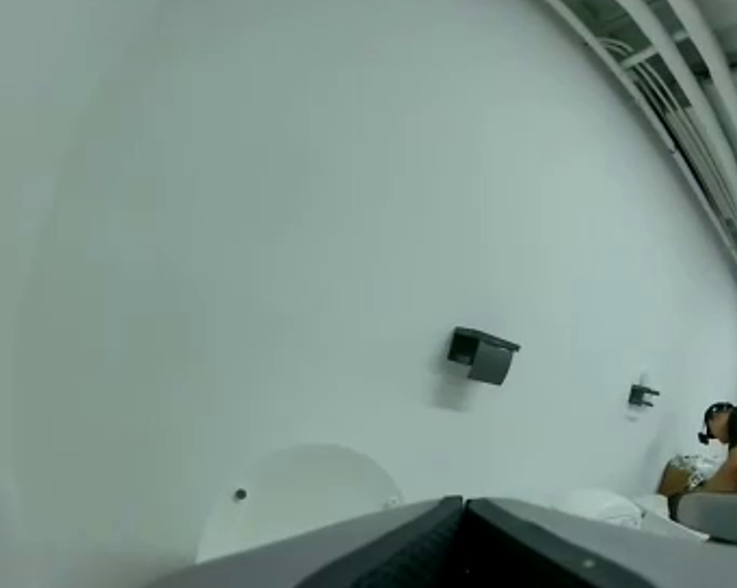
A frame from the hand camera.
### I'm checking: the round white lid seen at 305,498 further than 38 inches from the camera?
no

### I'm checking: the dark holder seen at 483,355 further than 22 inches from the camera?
yes

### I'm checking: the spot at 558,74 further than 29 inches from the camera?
yes

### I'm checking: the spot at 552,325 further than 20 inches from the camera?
yes

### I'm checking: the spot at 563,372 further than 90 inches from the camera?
no

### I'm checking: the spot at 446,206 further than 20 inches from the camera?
yes

